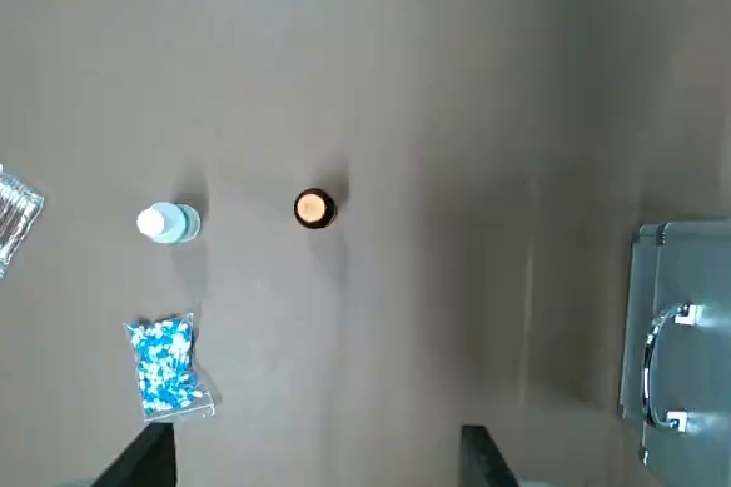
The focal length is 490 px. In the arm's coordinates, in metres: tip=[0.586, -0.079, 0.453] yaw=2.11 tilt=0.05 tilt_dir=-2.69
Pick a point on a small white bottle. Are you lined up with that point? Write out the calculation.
Small white bottle: at (167, 223)
Where the gripper would land: (344, 288)
Gap right in the image ~ -0.190 m
Gap up in the image ~ 0.079 m
Image right, in the arm's axes = (cos(yaw), sin(yaw)) = (cos(2.11), sin(2.11)) = (-0.513, 0.858)
Image up, in the arm's axes = (-sin(yaw), cos(yaw)) = (-0.858, -0.513)
Move = gap right * image right + gap up * image up = -0.190 * (-0.513, 0.858) + 0.079 * (-0.858, -0.513) = (0.030, -0.204) m
New position = tip + move = (0.586, -0.079) + (0.030, -0.204) = (0.616, -0.283) m
Distance to move = sqrt(0.030**2 + (-0.204)**2) = 0.206 m
Lined up (within 0.02 m)? 0.206 >= 0.02, so no
